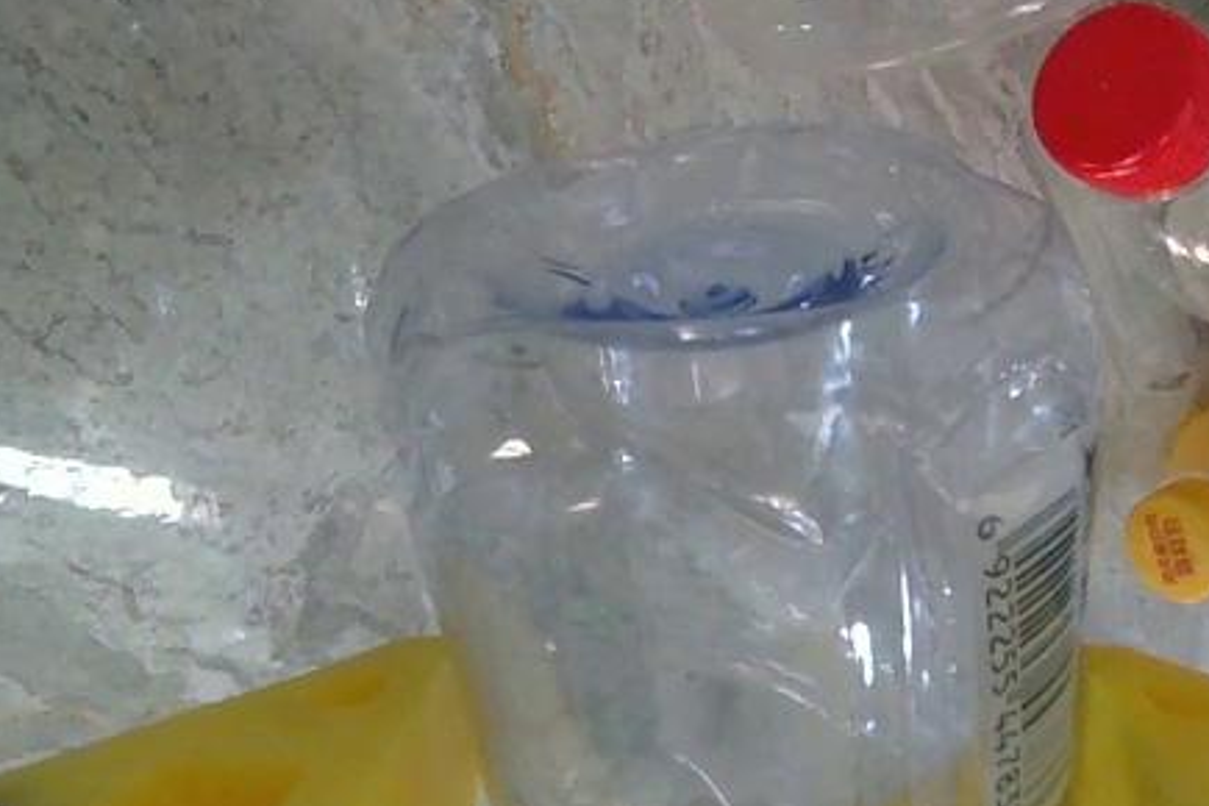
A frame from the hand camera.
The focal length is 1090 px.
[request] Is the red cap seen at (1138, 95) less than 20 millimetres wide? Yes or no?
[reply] no
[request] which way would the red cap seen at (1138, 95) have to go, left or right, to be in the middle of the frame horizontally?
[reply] left
